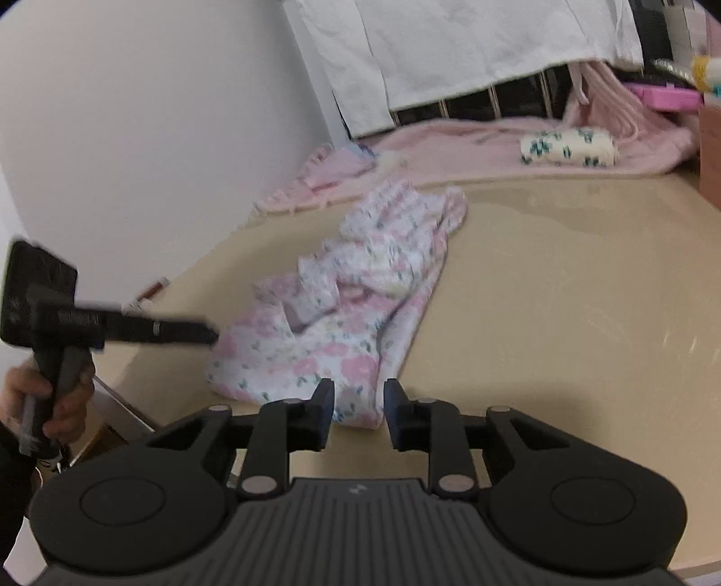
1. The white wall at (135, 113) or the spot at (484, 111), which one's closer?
The white wall at (135, 113).
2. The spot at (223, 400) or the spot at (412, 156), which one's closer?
The spot at (223, 400).
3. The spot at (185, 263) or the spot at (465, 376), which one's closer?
The spot at (465, 376).
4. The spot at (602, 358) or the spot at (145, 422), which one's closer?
The spot at (602, 358).
